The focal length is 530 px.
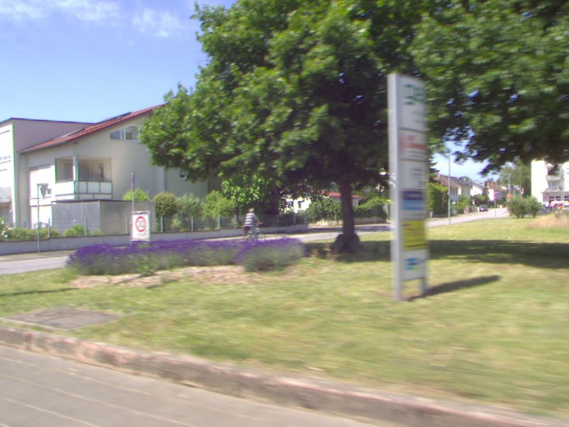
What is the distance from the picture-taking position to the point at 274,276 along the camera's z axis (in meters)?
9.96

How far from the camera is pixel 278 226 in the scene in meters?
41.7

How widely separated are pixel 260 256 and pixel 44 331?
185 inches

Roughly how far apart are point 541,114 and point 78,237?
23226 millimetres

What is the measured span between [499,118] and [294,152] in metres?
4.72

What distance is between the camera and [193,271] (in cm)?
1067

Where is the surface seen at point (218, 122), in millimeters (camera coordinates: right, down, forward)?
(-1671, -2253, 14064)

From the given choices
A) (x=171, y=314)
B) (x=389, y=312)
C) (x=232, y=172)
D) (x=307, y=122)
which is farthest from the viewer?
(x=232, y=172)

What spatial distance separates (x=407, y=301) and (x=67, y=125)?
1745 inches

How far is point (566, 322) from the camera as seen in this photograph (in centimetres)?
499

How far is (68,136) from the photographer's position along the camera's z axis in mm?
42672

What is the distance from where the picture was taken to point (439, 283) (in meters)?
8.50

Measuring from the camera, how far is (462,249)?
51.0ft

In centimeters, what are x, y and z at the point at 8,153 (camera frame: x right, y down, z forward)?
(-2192, -454, 4469)

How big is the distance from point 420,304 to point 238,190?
108 feet

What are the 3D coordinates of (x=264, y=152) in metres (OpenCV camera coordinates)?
(-0.45, -1.43, 13.10)

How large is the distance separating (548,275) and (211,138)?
8883 mm

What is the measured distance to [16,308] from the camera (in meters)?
7.59

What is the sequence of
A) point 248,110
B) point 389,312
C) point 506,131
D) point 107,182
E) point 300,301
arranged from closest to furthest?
point 389,312
point 300,301
point 506,131
point 248,110
point 107,182

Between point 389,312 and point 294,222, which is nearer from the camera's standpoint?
point 389,312

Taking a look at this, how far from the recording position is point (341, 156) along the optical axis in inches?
632

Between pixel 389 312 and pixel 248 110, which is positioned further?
pixel 248 110

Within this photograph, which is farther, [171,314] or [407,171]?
[407,171]
